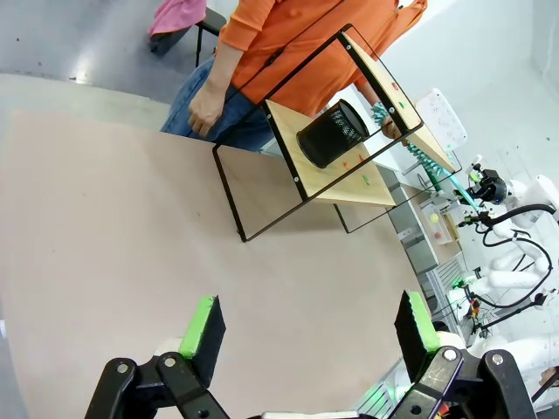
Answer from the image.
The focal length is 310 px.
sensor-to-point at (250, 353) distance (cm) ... 47.5
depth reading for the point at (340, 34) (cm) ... 43.2
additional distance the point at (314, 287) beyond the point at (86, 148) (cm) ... 25.7
